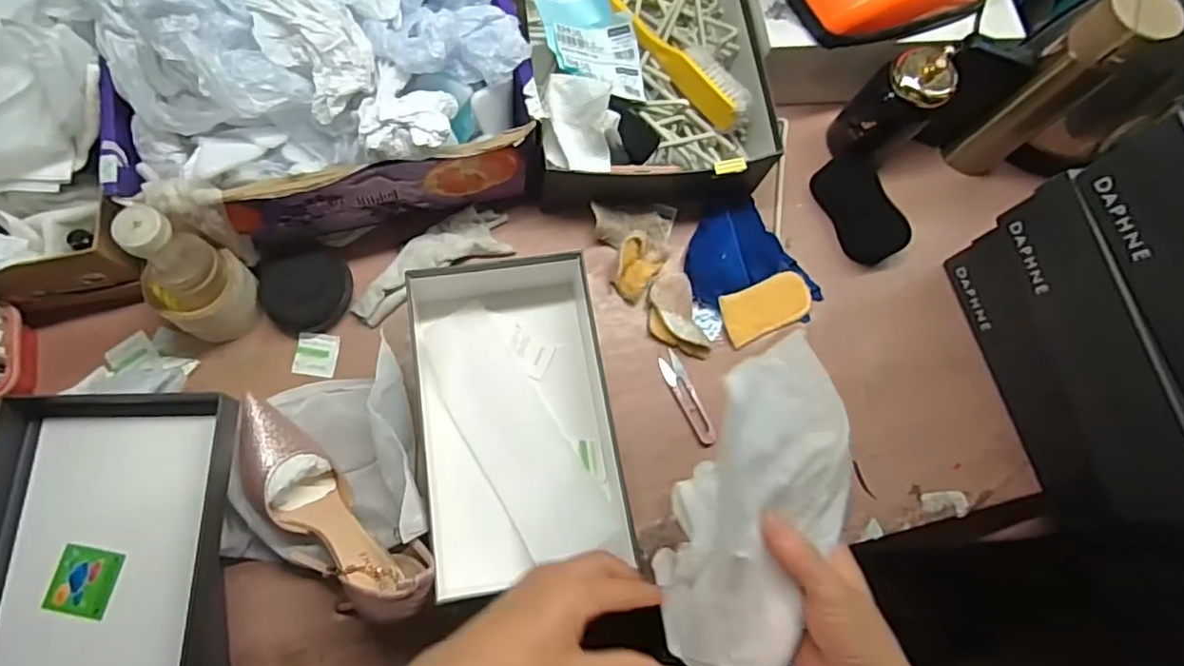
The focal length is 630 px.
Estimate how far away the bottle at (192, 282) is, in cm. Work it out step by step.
Opposite edges: (109, 232), (257, 313)
Actual span parallel to the image plane ≈ 15.7 cm
Apparent span = √((257 − 109)² + (313 − 232)²) = 169 px
Distance from the camera = focal length × actual span / apparent span = 630 × 15.7 / 169 = 58.5 cm
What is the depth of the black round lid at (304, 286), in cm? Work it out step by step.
Opposite edges: (257, 291), (353, 291)
Actual span parallel to the image plane ≈ 10.1 cm
Apparent span = 353 − 257 = 96 px
Distance from the camera = focal length × actual span / apparent span = 630 × 10.1 / 96 = 66.3 cm
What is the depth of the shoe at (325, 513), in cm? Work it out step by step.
Opposite edges: (237, 424), (425, 604)
Actual span parallel to the image plane ≈ 23.0 cm
Apparent span = √((425 − 237)² + (604 − 424)²) = 260 px
Distance from the camera = focal length × actual span / apparent span = 630 × 23.0 / 260 = 55.7 cm
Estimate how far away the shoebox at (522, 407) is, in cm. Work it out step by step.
Opposite edges: (463, 265), (509, 587)
Actual span parallel to the image plane ≈ 32.3 cm
Apparent span = √((509 − 463)² + (587 − 265)²) = 325 px
Distance from the camera = focal length × actual span / apparent span = 630 × 32.3 / 325 = 62.6 cm
